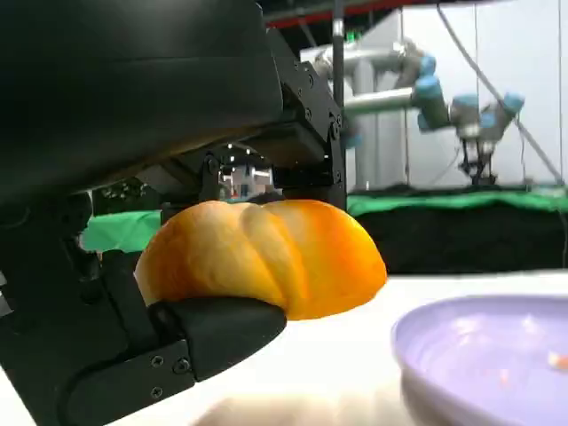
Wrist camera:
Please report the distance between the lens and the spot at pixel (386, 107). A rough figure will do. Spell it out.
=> forty-eight inches
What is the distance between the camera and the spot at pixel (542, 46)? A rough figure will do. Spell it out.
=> seventy inches
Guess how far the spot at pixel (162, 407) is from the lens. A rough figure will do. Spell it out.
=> seven inches
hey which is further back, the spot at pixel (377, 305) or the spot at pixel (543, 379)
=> the spot at pixel (377, 305)
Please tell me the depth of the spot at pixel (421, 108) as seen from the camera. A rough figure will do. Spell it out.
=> forty-five inches
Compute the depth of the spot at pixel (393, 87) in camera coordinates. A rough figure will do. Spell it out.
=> sixty-four inches
